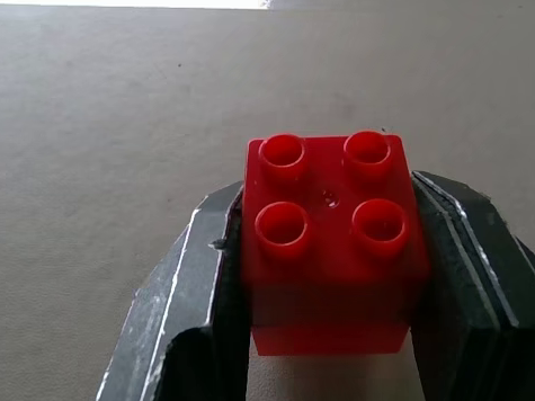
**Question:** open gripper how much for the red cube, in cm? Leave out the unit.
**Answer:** 2.9

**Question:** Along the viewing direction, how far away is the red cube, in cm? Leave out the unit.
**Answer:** 7.3

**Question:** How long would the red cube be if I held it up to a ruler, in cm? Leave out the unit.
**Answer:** 4.2

